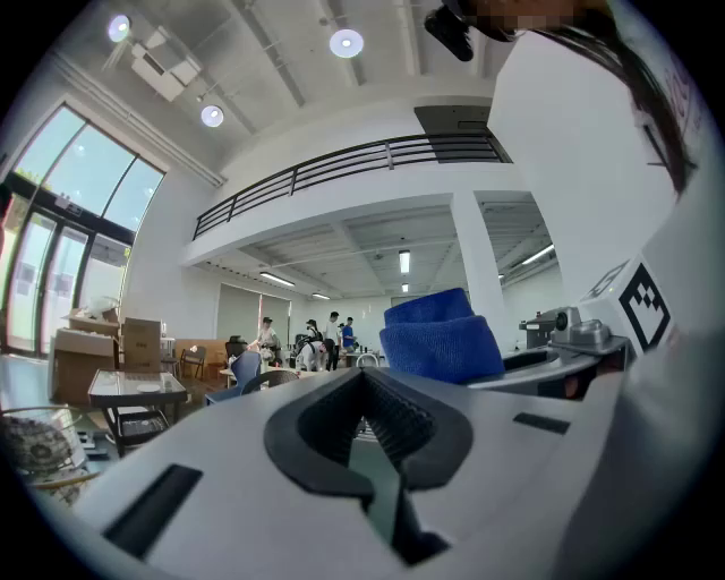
closer to viewer pixel (398, 162) vs pixel (438, 360): pixel (438, 360)
d(pixel (213, 306), pixel (398, 162)) (cm): 513
depth at pixel (378, 138) (cm): 212
pixel (265, 185) z distance from camera (cm): 257
farther object (pixel (213, 306) | pixel (329, 179)): pixel (213, 306)
measured depth of pixel (461, 188) (cm): 149
pixel (378, 138) distance from pixel (461, 188) (cm): 159
